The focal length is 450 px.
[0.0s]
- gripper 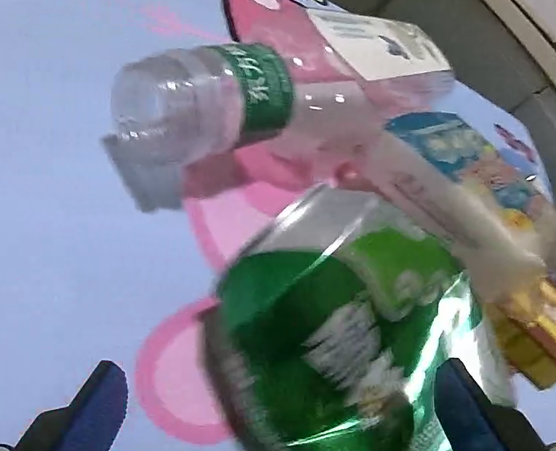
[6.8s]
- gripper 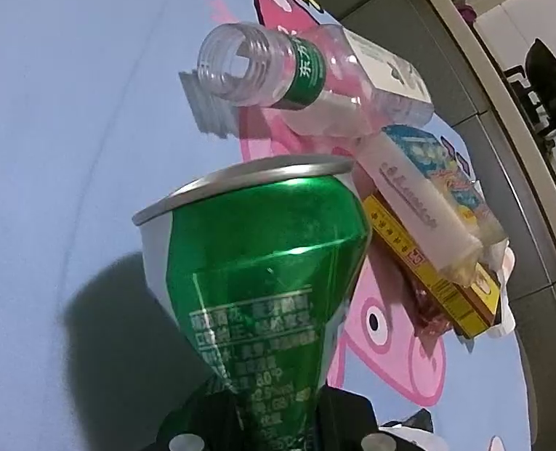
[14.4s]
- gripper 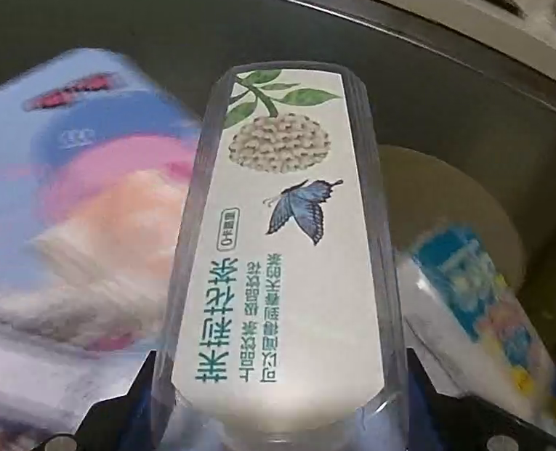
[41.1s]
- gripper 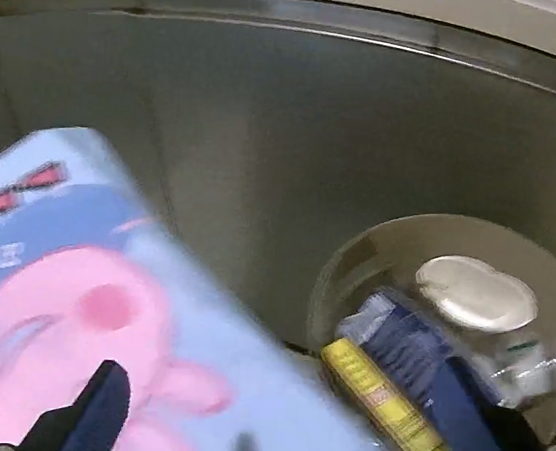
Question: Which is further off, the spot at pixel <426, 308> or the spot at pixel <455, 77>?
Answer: The spot at pixel <455, 77>.

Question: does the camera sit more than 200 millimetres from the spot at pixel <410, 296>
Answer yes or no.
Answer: Yes.

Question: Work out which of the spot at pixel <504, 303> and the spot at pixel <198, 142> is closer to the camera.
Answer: The spot at pixel <504, 303>.

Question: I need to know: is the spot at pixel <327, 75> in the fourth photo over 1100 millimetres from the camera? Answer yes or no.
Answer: No.

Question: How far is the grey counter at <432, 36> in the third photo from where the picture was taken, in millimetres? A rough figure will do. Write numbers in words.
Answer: Five hundred fifteen millimetres.

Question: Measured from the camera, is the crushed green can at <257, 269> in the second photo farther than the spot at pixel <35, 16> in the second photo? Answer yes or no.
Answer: No.

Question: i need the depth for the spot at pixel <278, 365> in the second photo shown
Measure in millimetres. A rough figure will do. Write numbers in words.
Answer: Seventy-eight millimetres.

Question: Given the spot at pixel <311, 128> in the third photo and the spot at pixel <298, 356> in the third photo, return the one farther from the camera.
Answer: The spot at pixel <311, 128> in the third photo.

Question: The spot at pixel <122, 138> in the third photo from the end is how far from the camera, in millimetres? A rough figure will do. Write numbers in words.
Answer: One hundred seventy-three millimetres.

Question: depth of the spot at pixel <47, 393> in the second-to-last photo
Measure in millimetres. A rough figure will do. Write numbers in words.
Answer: One hundred fifty-four millimetres.

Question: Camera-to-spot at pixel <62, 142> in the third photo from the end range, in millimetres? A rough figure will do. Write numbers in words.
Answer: One hundred fifty millimetres.

